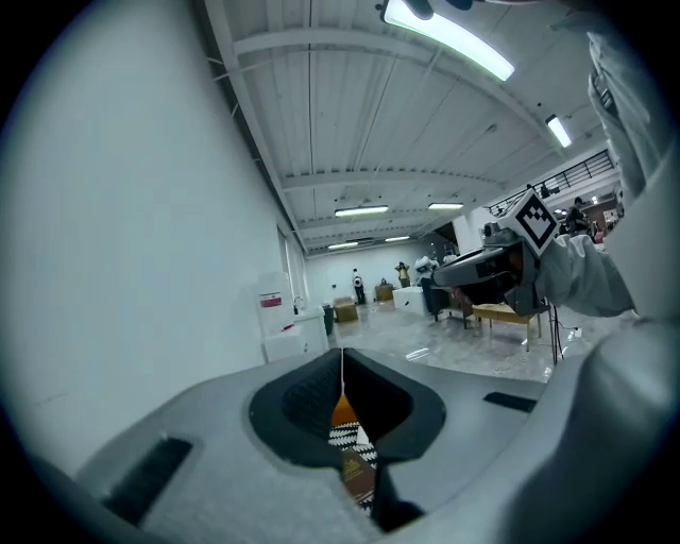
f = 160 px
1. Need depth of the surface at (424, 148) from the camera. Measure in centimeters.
181 cm
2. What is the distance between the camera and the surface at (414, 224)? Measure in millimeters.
4501 mm
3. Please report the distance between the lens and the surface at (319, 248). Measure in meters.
4.82 m
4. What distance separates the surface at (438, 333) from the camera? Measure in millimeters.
2327 mm
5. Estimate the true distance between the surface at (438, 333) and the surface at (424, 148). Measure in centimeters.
289 cm
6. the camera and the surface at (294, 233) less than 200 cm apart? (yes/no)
No
